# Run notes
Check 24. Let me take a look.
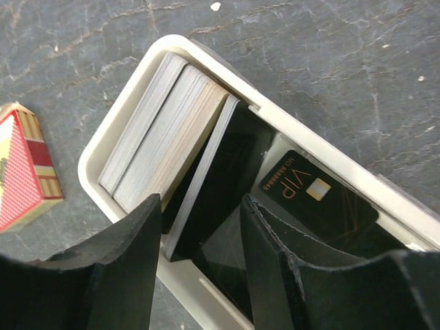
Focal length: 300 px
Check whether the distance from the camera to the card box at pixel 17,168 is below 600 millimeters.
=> Yep.
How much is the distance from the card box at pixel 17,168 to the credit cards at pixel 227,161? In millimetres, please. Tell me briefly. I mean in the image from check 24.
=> 200 millimeters or so.
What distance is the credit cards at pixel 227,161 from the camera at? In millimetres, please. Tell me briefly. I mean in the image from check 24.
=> Roughly 152 millimeters from the viewpoint.
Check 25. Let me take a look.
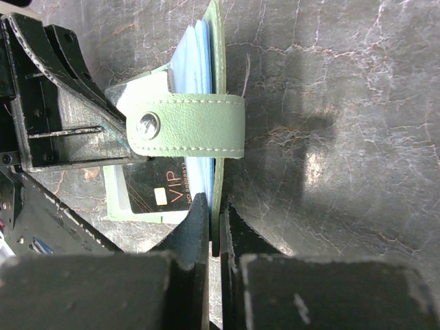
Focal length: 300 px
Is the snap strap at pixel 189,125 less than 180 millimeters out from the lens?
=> Yep.
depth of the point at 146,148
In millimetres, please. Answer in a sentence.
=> The point at 146,148 sits about 104 millimeters away.
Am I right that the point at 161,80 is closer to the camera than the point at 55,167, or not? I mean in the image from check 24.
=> Yep.
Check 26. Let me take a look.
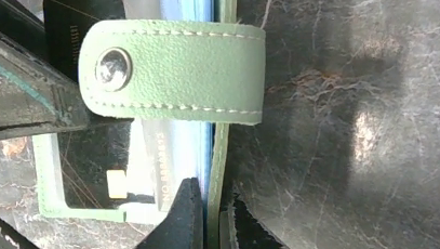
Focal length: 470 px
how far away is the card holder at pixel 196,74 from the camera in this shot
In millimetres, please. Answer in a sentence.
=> I'd say 103 millimeters.
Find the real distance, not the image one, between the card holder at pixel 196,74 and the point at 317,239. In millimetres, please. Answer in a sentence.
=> I'd say 75 millimeters.
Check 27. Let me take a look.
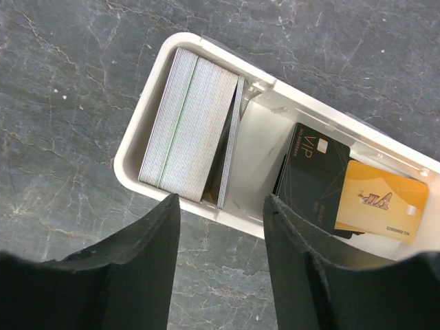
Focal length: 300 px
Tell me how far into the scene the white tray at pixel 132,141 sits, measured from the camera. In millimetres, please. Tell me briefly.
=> Depth: 176 millimeters.
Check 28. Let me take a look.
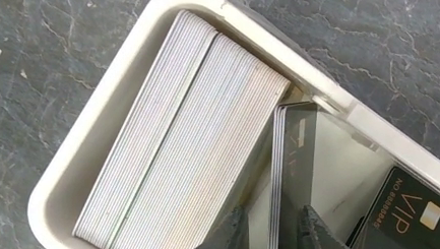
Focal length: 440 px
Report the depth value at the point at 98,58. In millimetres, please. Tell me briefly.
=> Looks like 203 millimeters.
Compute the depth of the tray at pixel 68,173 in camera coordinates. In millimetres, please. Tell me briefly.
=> Somewhere near 148 millimeters.
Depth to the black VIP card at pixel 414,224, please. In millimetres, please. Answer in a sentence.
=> The camera is 186 millimeters from the black VIP card at pixel 414,224.
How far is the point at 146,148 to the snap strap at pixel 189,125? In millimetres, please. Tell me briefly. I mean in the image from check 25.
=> Straight line: 18 millimeters.
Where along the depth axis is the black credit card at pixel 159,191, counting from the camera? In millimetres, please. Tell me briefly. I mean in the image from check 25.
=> Close to 190 millimeters.
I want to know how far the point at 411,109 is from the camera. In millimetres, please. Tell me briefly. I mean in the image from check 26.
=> Depth: 128 millimeters.
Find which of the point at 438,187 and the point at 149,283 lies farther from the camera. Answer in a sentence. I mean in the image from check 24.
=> I think the point at 438,187.
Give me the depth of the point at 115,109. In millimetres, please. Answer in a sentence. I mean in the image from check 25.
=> That's 196 millimeters.
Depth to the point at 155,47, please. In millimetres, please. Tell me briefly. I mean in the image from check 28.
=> Close to 146 millimeters.
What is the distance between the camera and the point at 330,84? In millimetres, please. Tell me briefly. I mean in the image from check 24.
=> Maybe 179 millimeters.
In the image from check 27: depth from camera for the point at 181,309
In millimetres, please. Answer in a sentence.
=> The camera is 256 millimeters from the point at 181,309.
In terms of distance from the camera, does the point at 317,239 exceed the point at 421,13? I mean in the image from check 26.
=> Yep.
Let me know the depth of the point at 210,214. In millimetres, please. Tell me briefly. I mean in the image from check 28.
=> 150 millimeters or so.
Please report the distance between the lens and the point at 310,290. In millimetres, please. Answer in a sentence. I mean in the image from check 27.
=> It's about 68 millimeters away.
